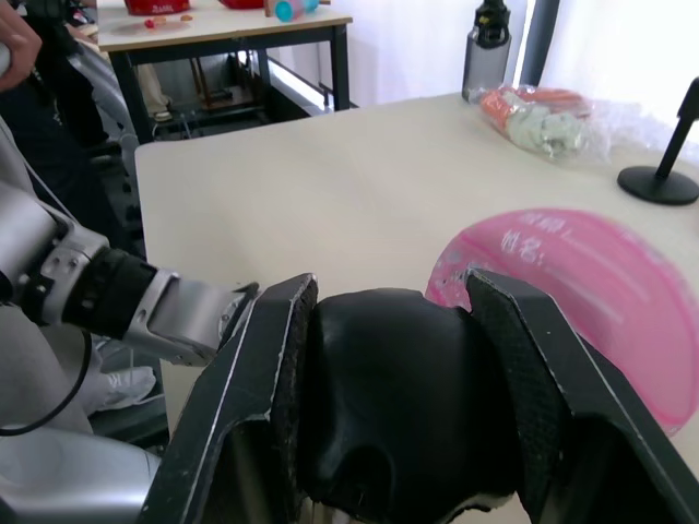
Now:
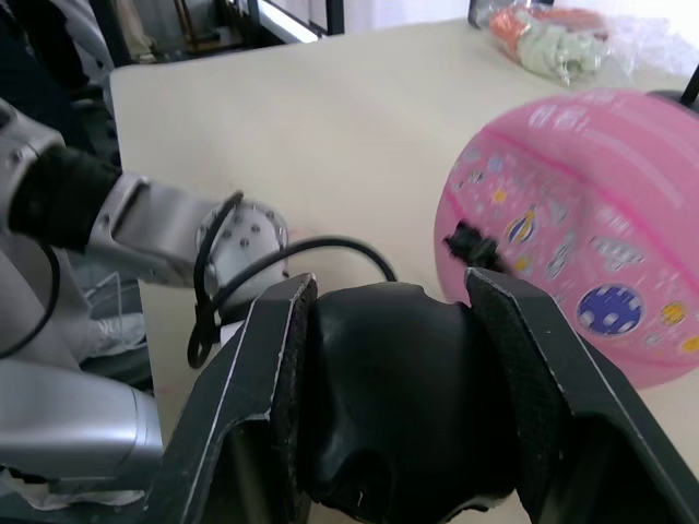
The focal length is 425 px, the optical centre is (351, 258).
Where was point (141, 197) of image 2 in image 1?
[171, 290]
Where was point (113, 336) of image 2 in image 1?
[121, 390]
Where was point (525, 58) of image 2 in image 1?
[513, 135]
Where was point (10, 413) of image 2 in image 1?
[33, 479]
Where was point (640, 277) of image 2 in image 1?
hidden
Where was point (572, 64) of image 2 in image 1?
[556, 142]
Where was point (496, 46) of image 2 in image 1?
[487, 122]
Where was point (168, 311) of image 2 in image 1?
[186, 385]
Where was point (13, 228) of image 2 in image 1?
[64, 320]
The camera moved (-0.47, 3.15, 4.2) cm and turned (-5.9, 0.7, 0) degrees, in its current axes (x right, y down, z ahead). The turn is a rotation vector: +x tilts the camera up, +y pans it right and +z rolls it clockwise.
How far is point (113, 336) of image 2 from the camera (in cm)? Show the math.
Match in image 1: (121, 390)
Lens distortion: small
Without the rotation = (121, 390) rotated by (5.9, -0.7, 0) degrees = (120, 344)
Shift in y = 344 − 336 = 8 px, too small to triangulate
Depth ≈ 112.6 cm
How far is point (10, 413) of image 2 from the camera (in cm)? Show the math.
Match in image 1: (33, 479)
Lens distortion: small
Without the rotation = (33, 479) rotated by (5.9, -0.7, 0) degrees = (40, 428)
Shift in x = 40 − 10 = 30 px
Pixels from centre = 40 − 351 = -311 px
Depth = (focal length × move right − pixels from centre × move ahead) ÷ shift = (425 × (-0.47) − (-311) × 4.2) ÷ 30 = (-199.75 − (-1306.2)) ÷ 30 = 1106.45 ÷ 30 = 36.9 cm
